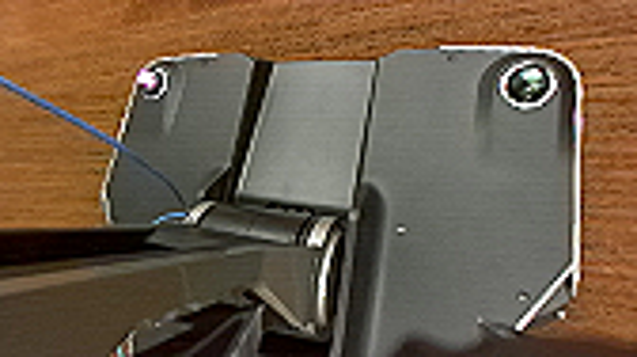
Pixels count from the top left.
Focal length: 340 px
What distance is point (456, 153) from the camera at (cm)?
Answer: Point (456, 153) sits about 40.8 cm away.
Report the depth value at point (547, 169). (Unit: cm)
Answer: Around 37.8 cm.
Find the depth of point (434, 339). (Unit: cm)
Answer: I'd estimate 35.5 cm.
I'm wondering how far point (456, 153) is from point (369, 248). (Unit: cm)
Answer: That's roughly 15.3 cm.
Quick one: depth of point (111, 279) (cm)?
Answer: 14.7 cm, roughly.
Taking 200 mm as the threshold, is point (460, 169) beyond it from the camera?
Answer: Yes
